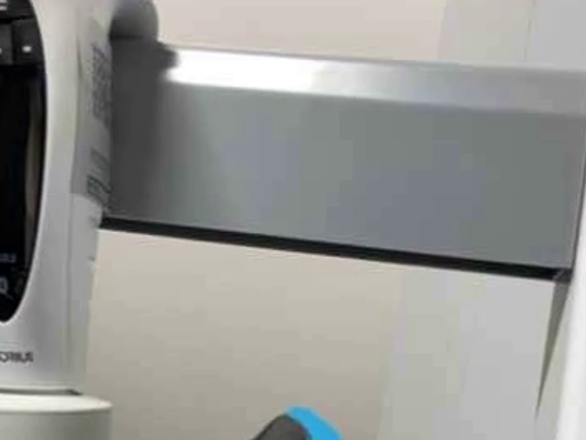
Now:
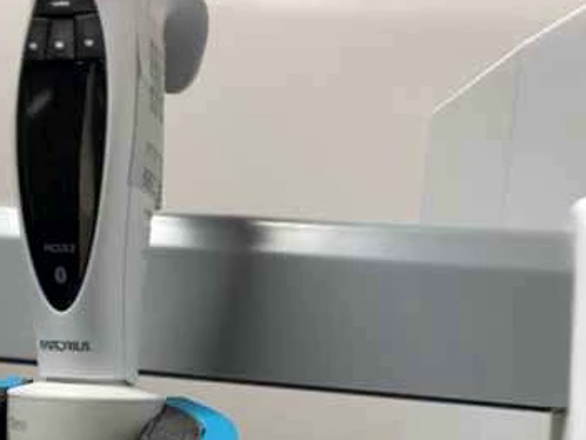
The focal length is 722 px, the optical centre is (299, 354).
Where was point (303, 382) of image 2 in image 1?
[281, 237]
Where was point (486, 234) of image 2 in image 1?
[497, 73]
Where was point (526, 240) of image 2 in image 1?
[543, 81]
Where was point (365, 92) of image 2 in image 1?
out of view
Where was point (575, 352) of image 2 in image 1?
out of view
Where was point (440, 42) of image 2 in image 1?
out of view
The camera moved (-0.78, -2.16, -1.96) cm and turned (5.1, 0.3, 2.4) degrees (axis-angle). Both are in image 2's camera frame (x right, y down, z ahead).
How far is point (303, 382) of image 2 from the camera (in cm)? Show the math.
Same point in image 1: (281, 237)
Lens distortion: small
With the camera's turn undone = (281, 237) rotated by (-5.1, -0.3, -2.4) degrees = (274, 303)
Disparity in y = 303 − 382 = -79 px
Pixels from centre = 303 − 354 = -51 px
Depth = (focal length × move down − pixels from centre × move ahead) / disparity = (722 × (-2.16) − (-51) × (-1.96)) / (-79) = (-1559.52 − 99.96) / (-79) = -1659.48 / (-79) = 21.0 cm
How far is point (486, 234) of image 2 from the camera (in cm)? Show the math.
Same point in image 1: (497, 73)
Lens distortion: small
With the camera's turn undone = (497, 73) rotated by (-5.1, -0.3, -2.4) degrees = (477, 137)
Disparity in y = 137 − 234 = -97 px
Pixels from centre = 137 − 354 = -217 px
Depth = (focal length × move down − pixels from centre × move ahead) / disparity = (722 × (-2.16) − (-217) × (-1.96)) / (-97) = (-1559.52 − 425.32) / (-97) = -1984.84 / (-97) = 20.5 cm
